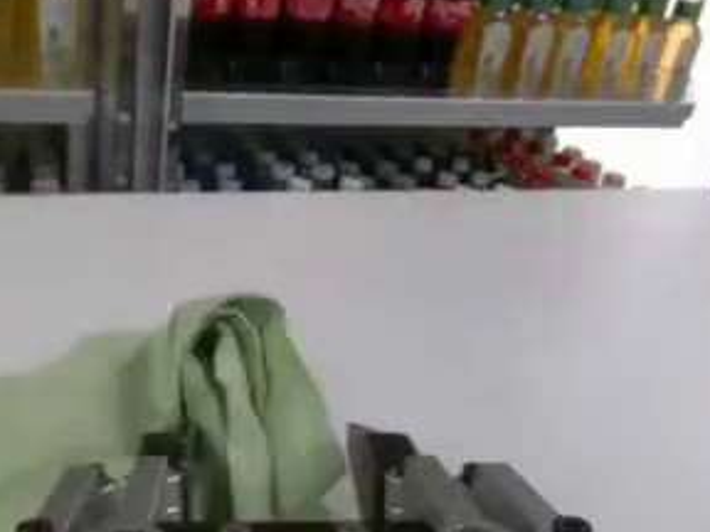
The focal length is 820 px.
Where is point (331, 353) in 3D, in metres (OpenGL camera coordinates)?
(-0.012, -0.039, -0.366)

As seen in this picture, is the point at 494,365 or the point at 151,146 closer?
the point at 494,365

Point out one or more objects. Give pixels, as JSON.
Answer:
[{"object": "shirt", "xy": [240, 380]}]

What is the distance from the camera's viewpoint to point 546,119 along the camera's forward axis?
1.29 meters

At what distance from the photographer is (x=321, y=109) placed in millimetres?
1090

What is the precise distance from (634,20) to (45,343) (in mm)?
1199

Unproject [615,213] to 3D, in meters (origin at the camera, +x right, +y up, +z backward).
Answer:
(0.181, 0.038, -0.613)

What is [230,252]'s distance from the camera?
43.6 cm

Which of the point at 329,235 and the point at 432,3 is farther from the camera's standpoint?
the point at 432,3

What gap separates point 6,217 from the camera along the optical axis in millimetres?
423

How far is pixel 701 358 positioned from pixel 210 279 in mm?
247

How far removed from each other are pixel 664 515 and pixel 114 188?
0.76m

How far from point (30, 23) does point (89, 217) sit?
0.58 metres

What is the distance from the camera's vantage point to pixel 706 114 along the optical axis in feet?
7.54

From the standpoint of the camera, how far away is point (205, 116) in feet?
3.34

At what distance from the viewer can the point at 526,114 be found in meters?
1.26

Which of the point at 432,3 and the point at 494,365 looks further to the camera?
the point at 432,3

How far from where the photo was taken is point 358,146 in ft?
4.69
